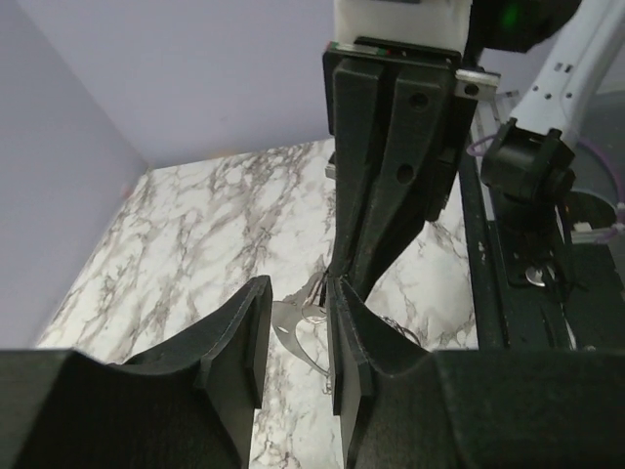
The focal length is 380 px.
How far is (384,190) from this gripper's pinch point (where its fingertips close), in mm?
66

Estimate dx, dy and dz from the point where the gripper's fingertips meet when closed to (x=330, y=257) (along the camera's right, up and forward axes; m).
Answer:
(0.029, -0.009, 0.427)

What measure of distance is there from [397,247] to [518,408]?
7.43 inches

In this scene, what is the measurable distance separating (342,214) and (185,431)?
0.143 metres

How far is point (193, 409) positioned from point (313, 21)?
0.702m

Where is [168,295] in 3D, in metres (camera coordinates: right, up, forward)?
(-0.243, -0.093, 0.628)

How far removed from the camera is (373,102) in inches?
6.57

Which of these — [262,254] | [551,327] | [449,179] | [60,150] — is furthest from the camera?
[60,150]

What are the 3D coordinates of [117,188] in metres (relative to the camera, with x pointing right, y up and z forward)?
(-0.448, 0.116, 0.861)

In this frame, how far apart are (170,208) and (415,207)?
685 millimetres

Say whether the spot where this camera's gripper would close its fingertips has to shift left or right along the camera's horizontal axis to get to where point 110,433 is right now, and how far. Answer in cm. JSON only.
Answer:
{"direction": "left", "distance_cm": 1.7}

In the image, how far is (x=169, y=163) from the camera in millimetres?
936

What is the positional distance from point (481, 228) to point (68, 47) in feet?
2.694

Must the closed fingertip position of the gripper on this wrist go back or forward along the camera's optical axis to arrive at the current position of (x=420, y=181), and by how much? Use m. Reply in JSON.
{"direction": "forward", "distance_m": 0.034}

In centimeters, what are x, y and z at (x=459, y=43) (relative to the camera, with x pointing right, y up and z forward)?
(6.1, 8.3, 16.1)

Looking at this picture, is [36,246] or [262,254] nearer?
[262,254]

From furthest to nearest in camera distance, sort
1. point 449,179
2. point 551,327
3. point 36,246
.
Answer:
point 36,246
point 551,327
point 449,179

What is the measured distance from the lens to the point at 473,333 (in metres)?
0.437

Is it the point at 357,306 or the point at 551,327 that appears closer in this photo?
the point at 357,306

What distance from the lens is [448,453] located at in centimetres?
3.4

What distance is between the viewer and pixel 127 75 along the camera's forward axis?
0.767 metres

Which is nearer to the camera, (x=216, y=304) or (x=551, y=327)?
(x=551, y=327)

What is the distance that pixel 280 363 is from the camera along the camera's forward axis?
48.6 cm

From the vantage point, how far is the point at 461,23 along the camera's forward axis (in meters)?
0.158

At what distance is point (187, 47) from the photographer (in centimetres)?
70.6

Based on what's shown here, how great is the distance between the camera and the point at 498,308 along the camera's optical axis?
455 mm

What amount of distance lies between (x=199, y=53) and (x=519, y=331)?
695 millimetres
